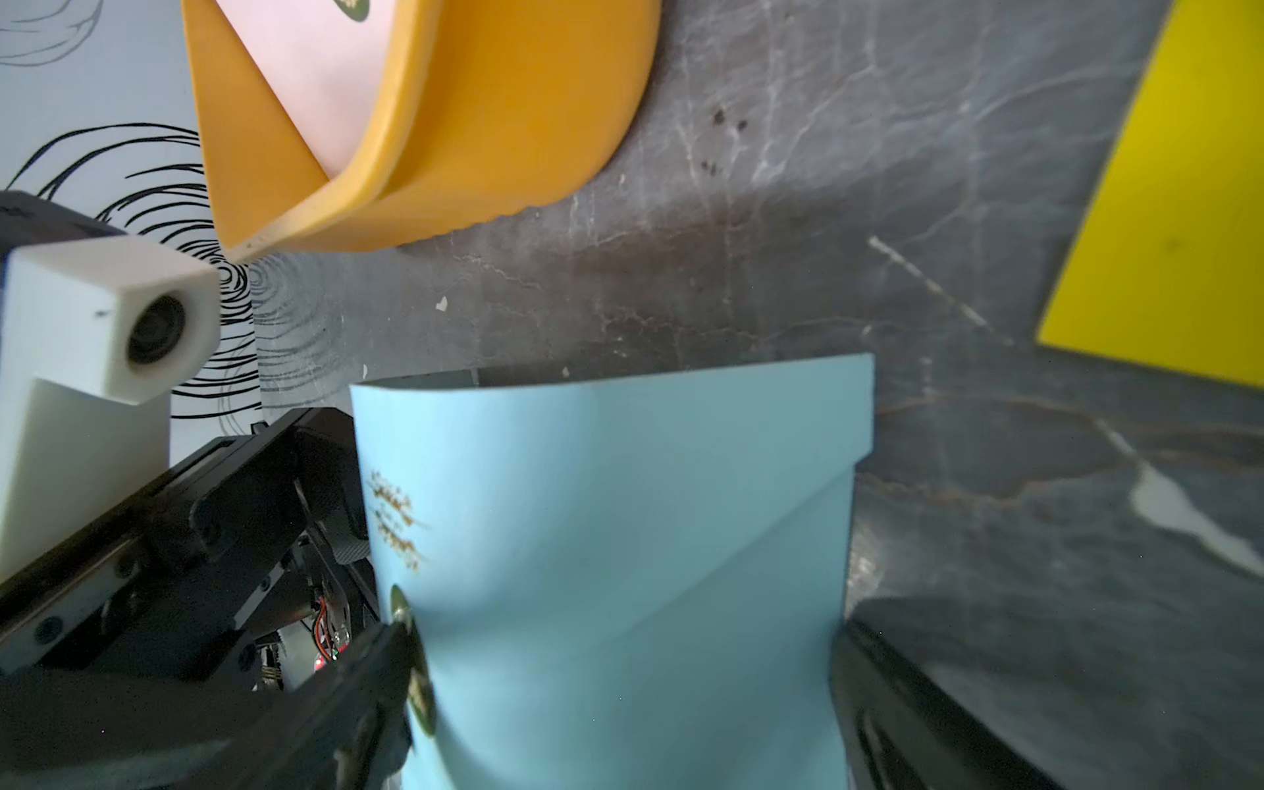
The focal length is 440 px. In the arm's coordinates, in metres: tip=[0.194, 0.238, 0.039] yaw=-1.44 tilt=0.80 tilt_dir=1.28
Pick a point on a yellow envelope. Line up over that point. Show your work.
Yellow envelope: at (1121, 294)
Where the gripper would land: (622, 645)
Gap right in the image ~ 0.066 m
Gap up in the image ~ 0.069 m
Image right, in the arm's axes = (cos(yaw), sin(yaw)) = (cos(-1.44), sin(-1.44)) = (0.130, -0.991)
Image up, in the arm's axes = (-sin(yaw), cos(yaw)) = (0.991, 0.130)
Move = gap right * image right + gap up * image up = 0.066 * (0.130, -0.991) + 0.069 * (0.991, 0.130) = (0.077, -0.056) m
Target = tip + move = (0.194, 0.238) + (0.077, -0.056) = (0.271, 0.182) m
Length of the move = sqrt(0.077**2 + (-0.056)**2) = 0.095 m
Lined up before the move (within 0.02 m)? 0.095 >= 0.02, so no
